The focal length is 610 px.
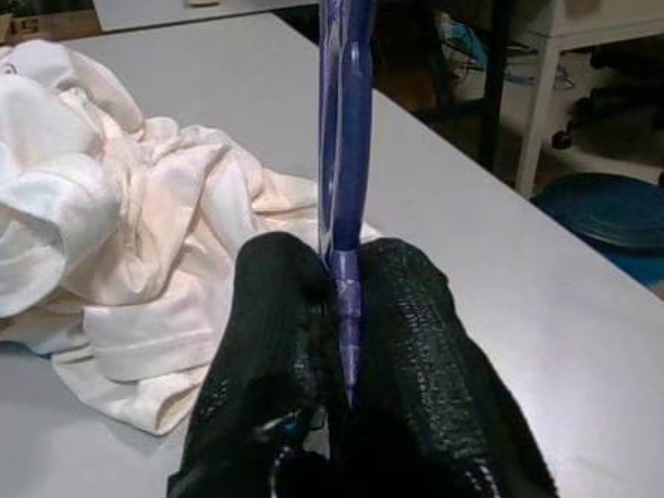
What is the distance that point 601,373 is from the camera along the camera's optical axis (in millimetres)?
269

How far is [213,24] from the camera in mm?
761

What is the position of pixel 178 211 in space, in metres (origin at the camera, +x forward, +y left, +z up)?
(0.278, 0.071, 0.017)

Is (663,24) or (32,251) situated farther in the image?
(663,24)

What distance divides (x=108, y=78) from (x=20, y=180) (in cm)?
19.2

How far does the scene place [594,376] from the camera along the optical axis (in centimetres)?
26.9

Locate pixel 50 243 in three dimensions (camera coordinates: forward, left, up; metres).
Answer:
(0.232, 0.111, 0.002)

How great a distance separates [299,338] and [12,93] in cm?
28.7

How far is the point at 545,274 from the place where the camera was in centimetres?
32.8

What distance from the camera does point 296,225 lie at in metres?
0.309

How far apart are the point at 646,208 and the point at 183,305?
1005mm

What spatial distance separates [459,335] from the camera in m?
0.071

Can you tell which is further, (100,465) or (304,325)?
(100,465)

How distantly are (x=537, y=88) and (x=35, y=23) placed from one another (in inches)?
44.64

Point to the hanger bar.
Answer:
[341,118]

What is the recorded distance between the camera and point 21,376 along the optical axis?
0.255m

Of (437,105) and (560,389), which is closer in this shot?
(560,389)

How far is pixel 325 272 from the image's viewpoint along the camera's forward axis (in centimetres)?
8.6
